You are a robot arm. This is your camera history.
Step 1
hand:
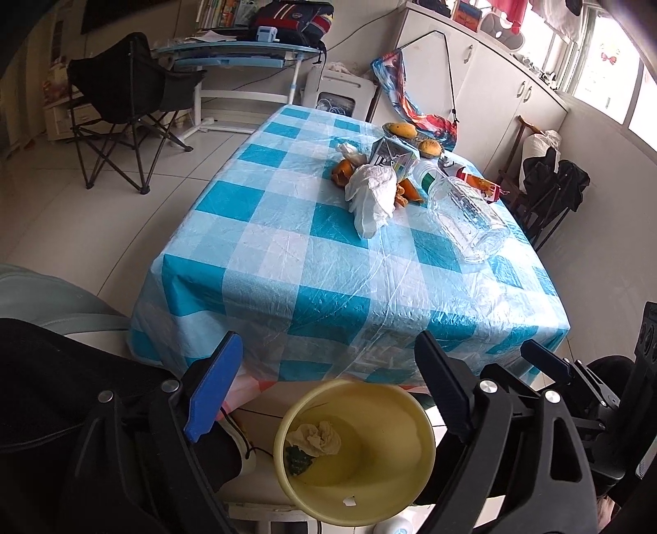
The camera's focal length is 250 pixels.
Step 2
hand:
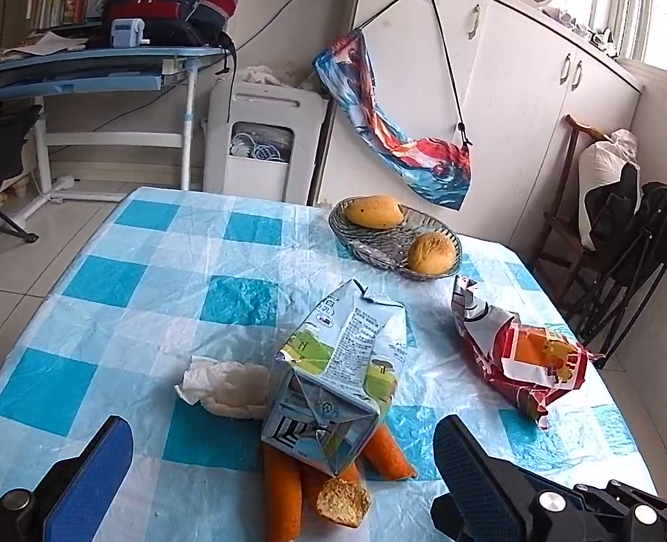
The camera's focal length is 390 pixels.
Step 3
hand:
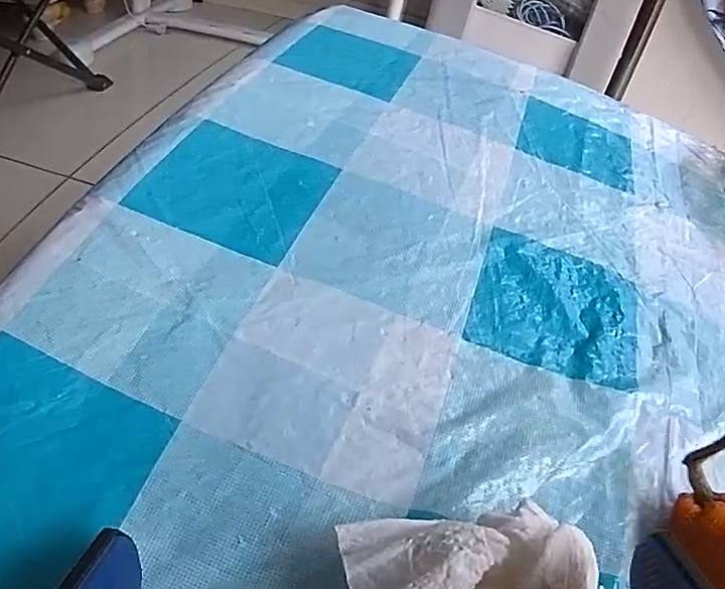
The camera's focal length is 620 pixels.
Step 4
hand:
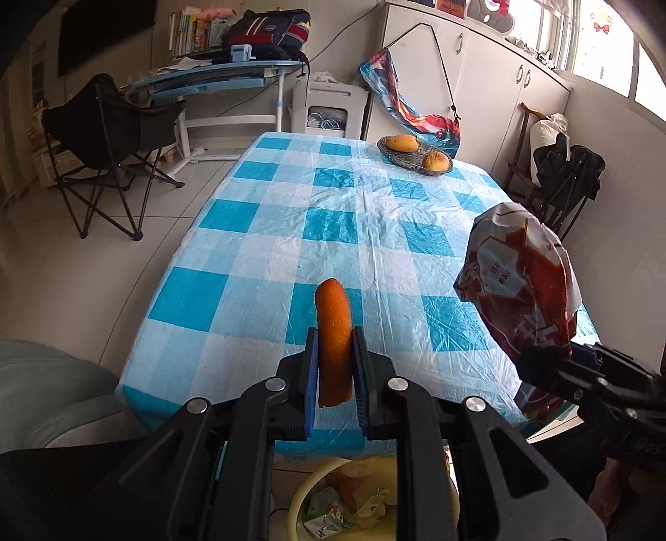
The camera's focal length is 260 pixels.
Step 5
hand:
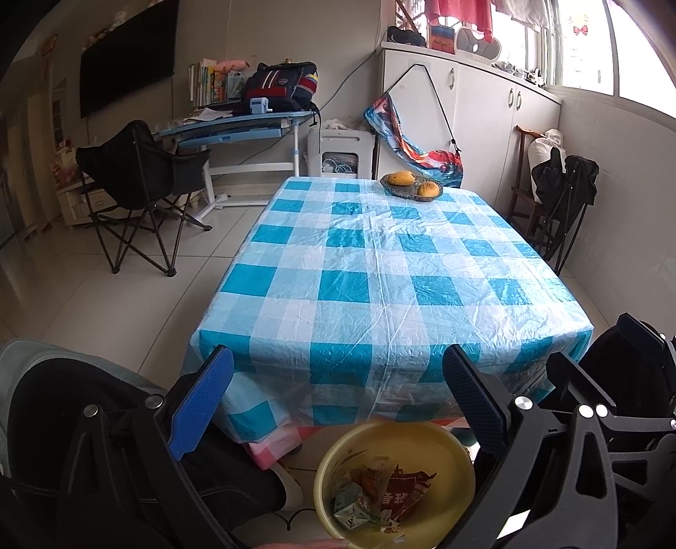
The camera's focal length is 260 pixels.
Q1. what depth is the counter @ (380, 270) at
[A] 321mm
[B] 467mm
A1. [A] 321mm

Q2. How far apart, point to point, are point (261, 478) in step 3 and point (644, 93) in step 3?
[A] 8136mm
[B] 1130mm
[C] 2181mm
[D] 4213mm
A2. [B] 1130mm

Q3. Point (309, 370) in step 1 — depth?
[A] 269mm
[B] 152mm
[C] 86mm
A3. [A] 269mm

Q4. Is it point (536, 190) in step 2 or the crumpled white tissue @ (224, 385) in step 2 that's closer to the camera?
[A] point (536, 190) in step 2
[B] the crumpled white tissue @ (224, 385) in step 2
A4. [B] the crumpled white tissue @ (224, 385) in step 2

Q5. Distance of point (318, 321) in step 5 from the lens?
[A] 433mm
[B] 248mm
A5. [B] 248mm

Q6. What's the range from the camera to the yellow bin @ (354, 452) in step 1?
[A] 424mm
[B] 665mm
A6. [A] 424mm

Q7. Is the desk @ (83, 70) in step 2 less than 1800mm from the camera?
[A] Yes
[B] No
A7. [A] Yes

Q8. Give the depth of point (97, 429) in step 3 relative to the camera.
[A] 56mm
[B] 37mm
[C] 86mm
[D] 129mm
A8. [D] 129mm

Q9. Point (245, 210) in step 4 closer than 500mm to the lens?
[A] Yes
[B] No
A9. [A] Yes

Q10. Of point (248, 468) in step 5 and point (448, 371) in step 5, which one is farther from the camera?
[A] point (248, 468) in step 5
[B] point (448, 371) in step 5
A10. [A] point (248, 468) in step 5

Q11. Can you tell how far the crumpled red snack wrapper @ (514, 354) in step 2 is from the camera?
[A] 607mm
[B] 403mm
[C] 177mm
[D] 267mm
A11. [D] 267mm

